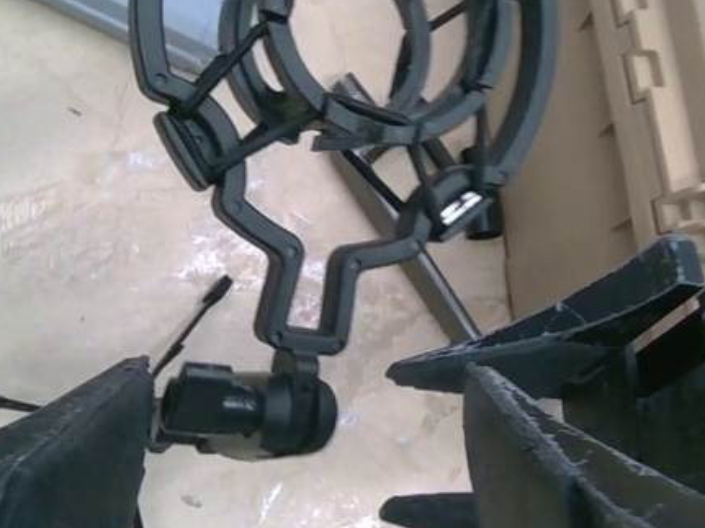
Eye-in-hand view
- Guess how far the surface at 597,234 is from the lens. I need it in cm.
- Close to 45.2 cm.
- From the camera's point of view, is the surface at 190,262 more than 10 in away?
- yes
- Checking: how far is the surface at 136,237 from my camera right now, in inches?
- It's about 16.9 in away.
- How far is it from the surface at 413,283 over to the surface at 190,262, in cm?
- 16.2 cm or so.
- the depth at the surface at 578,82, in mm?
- Estimated at 469 mm.
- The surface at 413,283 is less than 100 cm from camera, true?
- yes
